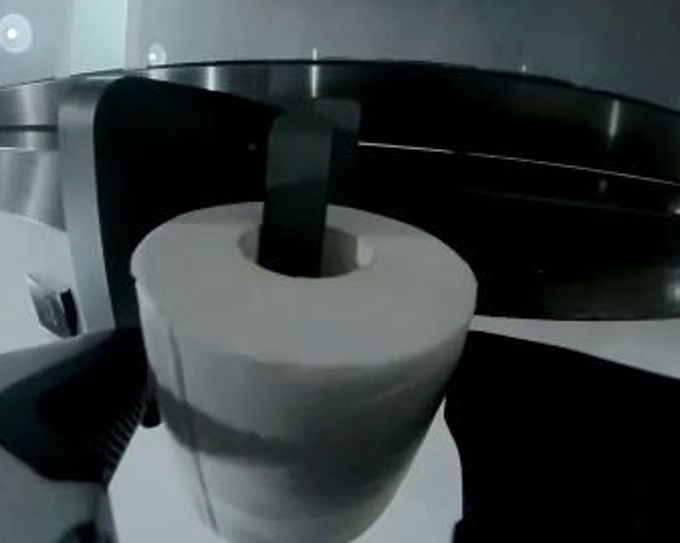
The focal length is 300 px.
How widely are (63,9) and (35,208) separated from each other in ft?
1.582

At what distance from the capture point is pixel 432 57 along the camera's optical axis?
1.010ft

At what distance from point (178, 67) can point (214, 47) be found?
0.064m

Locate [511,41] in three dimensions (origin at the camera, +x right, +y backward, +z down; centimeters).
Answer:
(22.4, -28.6, -26.4)

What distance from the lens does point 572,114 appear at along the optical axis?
31.0 centimetres

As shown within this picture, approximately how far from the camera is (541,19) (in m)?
0.266

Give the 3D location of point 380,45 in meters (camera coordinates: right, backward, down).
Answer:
(0.058, -0.306, -0.270)

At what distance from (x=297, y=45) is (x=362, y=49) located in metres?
0.085

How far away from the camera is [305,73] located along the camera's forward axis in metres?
0.322

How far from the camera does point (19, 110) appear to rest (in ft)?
1.230

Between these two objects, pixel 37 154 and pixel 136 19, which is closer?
pixel 37 154

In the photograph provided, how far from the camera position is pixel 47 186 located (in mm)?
194

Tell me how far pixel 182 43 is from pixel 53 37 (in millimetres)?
343

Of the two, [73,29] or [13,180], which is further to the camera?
[73,29]

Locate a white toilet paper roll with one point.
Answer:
(307, 382)

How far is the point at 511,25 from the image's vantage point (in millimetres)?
276

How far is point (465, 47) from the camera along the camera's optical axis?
0.297m
